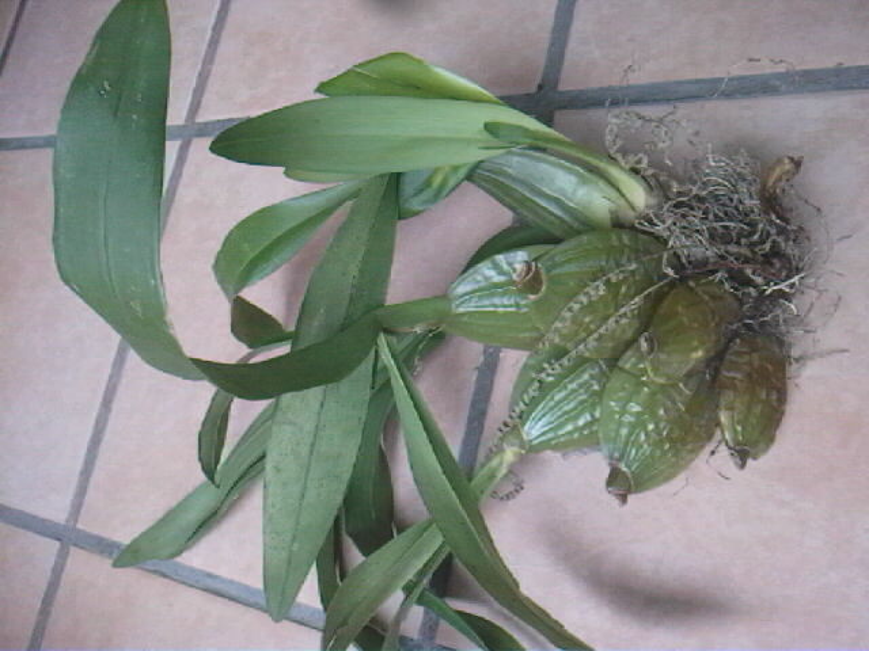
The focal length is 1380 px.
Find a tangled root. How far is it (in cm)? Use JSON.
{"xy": [737, 235], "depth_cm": 63.0}
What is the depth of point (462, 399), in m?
0.74
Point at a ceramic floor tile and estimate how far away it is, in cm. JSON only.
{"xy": [183, 402], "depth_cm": 86.9}
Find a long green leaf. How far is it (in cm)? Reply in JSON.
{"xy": [325, 408], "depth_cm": 64.3}
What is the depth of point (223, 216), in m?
0.89
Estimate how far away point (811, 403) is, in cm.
64.6
